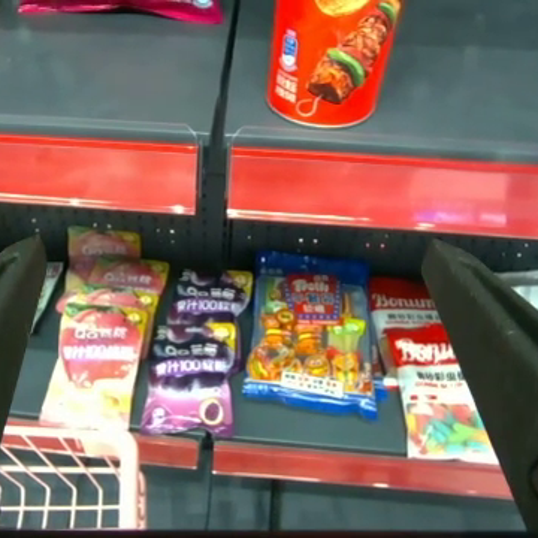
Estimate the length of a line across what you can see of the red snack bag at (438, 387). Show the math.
True size ≈ 16.0 cm
Edge pixels: (427, 326), (452, 458)
Apparent size = √((452 - 427)² + (458 - 326)²) = 134 px
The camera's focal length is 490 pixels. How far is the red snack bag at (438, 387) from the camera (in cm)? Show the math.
Depth = focal length × true size / apparent size = 490 × 16.0 / 134 = 58.5 cm
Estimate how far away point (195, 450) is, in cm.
57.2
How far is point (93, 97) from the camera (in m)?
0.30
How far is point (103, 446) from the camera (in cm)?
37.2
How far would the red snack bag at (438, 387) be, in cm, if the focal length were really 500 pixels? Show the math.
Depth = focal length × true size / apparent size = 500 × 16.0 / 134 = 59.7 cm
